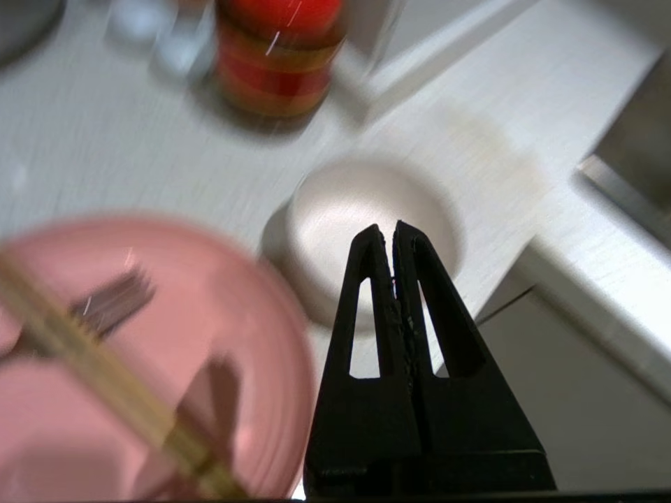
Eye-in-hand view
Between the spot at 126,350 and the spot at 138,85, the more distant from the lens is the spot at 138,85.
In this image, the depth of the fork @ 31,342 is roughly 9.8 inches.
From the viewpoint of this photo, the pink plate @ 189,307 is 10.8 inches away.
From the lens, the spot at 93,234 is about 10.8 inches away.
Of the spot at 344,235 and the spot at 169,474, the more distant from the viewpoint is the spot at 344,235.
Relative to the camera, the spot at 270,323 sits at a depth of 10.8 inches.
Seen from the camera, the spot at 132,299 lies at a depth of 10.6 inches.
